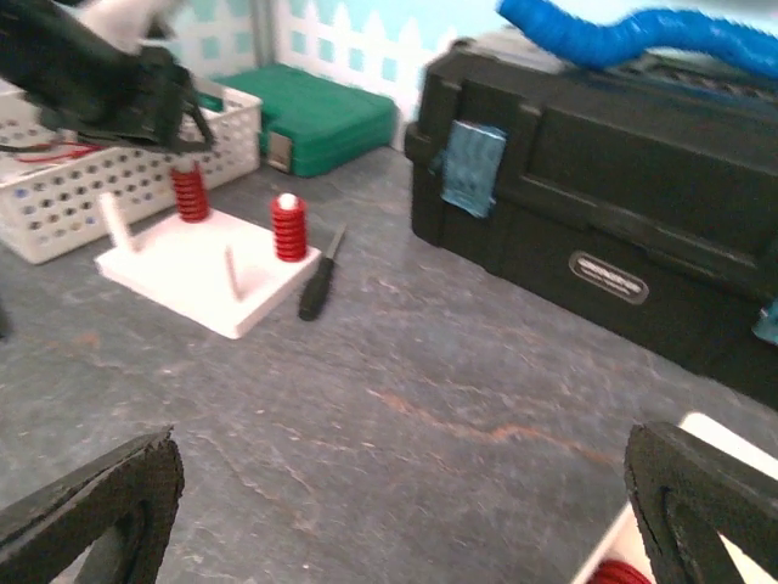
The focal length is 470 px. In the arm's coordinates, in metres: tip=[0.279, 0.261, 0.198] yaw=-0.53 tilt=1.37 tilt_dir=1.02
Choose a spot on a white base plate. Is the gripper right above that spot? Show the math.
White base plate: at (176, 268)
Spot straight below the gripper: below the picture
Gap right in the picture: about -0.174 m
Gap up in the picture: about 0.273 m
Picture right, in the arm's axes = (cos(yaw), sin(yaw)) = (cos(-0.53), sin(-0.53)) = (0.863, -0.506)
Picture up, in the arm's axes = (-sin(yaw), cos(yaw)) = (0.506, 0.863)
Move = gap right * picture right + gap up * picture up = -0.174 * (0.863, -0.506) + 0.273 * (0.506, 0.863) = (-0.012, 0.324) m
Target = tip + move = (0.279, 0.261) + (-0.012, 0.324) = (0.267, 0.585) m
Length of the move = sqrt((-0.012)^2 + 0.324^2) = 0.324 m
Lined up (within 0.02 m)? 0.324 >= 0.02, so no
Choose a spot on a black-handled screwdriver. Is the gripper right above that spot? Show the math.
Black-handled screwdriver: at (317, 288)
Spot straight below the gripper: below the picture
Gap right in the picture: about -0.050 m
Gap up in the picture: about 0.262 m
Picture right, in the arm's axes = (cos(yaw), sin(yaw)) = (cos(-0.53), sin(-0.53)) = (0.863, -0.506)
Picture up, in the arm's axes = (-sin(yaw), cos(yaw)) = (0.506, 0.863)
Move = gap right * picture right + gap up * picture up = -0.050 * (0.863, -0.506) + 0.262 * (0.506, 0.863) = (0.089, 0.251) m
Target = tip + move = (0.279, 0.261) + (0.089, 0.251) = (0.368, 0.512) m
Length of the move = sqrt(0.089^2 + 0.251^2) = 0.266 m
Lined up (within 0.02 m)? 0.266 >= 0.02, so no
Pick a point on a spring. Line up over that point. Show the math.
Spring: at (289, 231)
Spot straight below the gripper: below the picture
Gap right in the picture: about -0.077 m
Gap up in the picture: about 0.288 m
Picture right, in the arm's axes = (cos(yaw), sin(yaw)) = (cos(-0.53), sin(-0.53)) = (0.863, -0.506)
Picture up, in the arm's axes = (-sin(yaw), cos(yaw)) = (0.506, 0.863)
Move = gap right * picture right + gap up * picture up = -0.077 * (0.863, -0.506) + 0.288 * (0.506, 0.863) = (0.079, 0.288) m
Target = tip + move = (0.279, 0.261) + (0.079, 0.288) = (0.358, 0.549) m
Length of the move = sqrt(0.079^2 + 0.288^2) = 0.299 m
Lined up already (within 0.02 m)? 0.299 >= 0.02, so no
